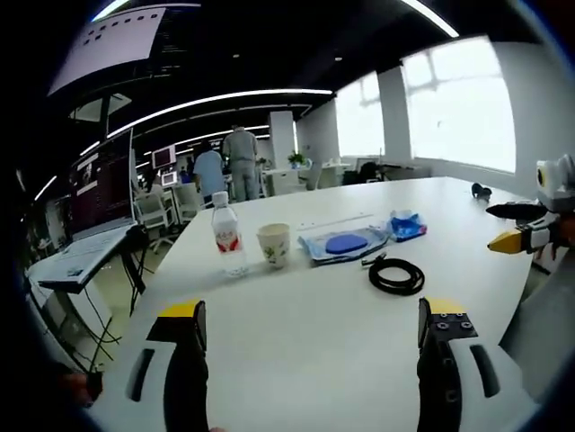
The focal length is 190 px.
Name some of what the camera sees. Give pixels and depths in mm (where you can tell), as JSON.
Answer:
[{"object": "white table", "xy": [297, 314], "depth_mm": 269}, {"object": "clear water bottle", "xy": [228, 237]}, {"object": "paper cup", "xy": [273, 245], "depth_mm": 376}, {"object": "wet wipes pack", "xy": [346, 243], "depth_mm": 460}, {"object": "blue packet", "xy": [407, 225], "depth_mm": 506}, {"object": "stand", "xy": [90, 247]}]

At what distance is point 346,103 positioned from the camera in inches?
151.54

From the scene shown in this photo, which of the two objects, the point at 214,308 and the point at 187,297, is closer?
the point at 214,308

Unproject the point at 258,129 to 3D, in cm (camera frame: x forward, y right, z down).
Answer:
(556.8, -158.8, -303.5)

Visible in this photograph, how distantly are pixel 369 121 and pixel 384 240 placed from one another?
146.41 inches

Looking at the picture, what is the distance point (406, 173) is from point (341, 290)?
258.3 centimetres

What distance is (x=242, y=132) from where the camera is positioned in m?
2.44

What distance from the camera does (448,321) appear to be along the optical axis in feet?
0.22

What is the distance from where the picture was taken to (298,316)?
26.5 cm

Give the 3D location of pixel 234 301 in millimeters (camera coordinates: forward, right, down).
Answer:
(303, -129, 141)

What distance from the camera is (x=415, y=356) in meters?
0.16

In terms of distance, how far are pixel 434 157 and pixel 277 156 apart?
14.960 feet

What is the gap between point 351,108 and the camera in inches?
146.44

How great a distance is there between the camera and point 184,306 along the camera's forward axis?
0.286 feet

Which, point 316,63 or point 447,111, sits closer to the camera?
point 447,111

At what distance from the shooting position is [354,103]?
357.8 cm

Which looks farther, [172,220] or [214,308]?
[172,220]

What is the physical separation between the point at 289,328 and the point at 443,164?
9.169 feet
